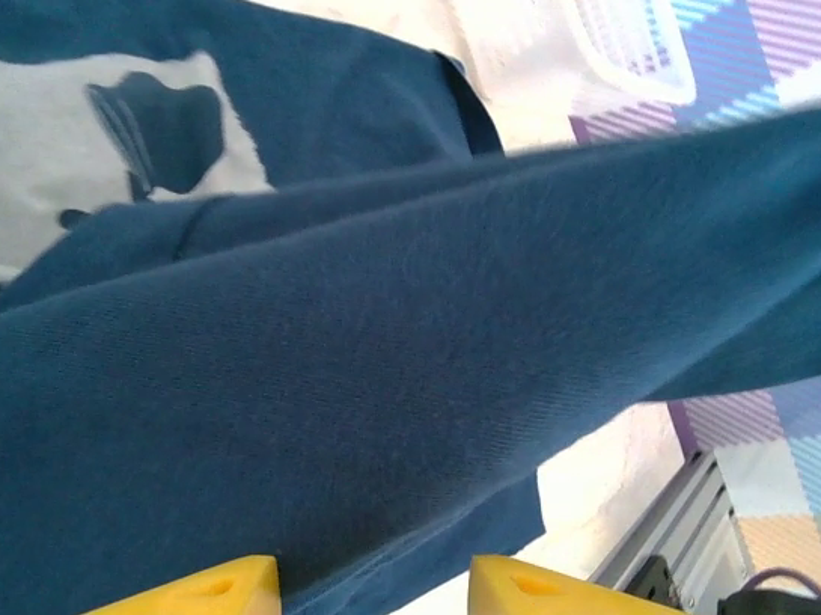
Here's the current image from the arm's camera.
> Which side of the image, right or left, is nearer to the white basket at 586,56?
right
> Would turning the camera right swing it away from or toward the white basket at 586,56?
toward
